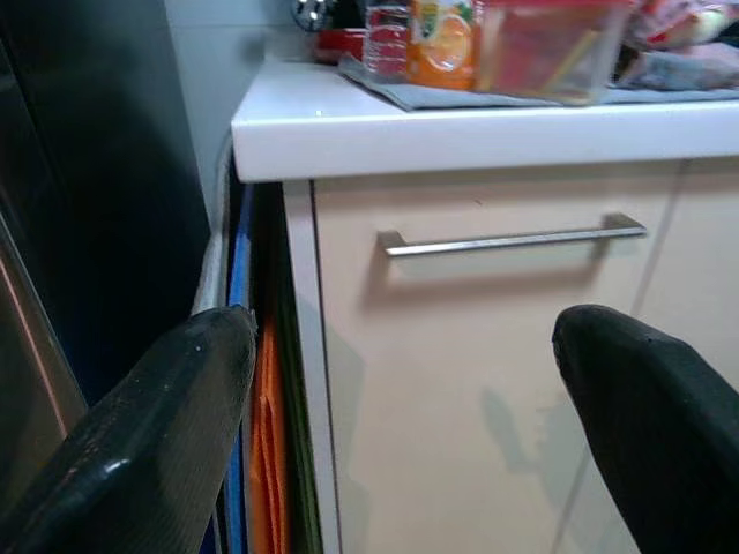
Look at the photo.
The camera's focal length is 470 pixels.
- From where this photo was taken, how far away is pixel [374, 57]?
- About 44.8 centimeters from the camera.
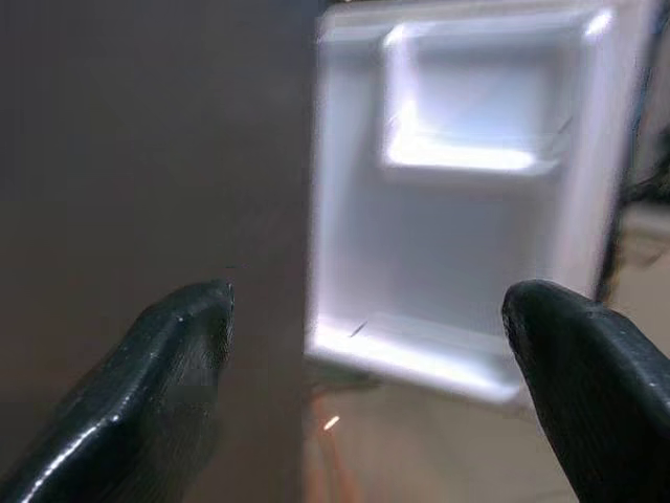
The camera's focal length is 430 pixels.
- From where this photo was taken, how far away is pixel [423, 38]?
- About 51.0 centimeters from the camera.
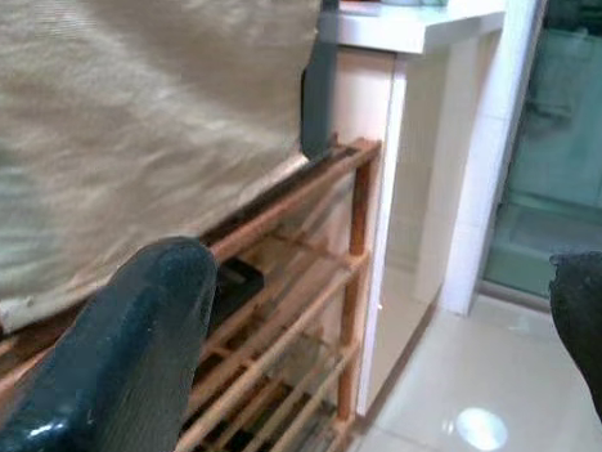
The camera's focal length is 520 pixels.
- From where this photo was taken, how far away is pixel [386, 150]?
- About 76.6 centimeters from the camera.
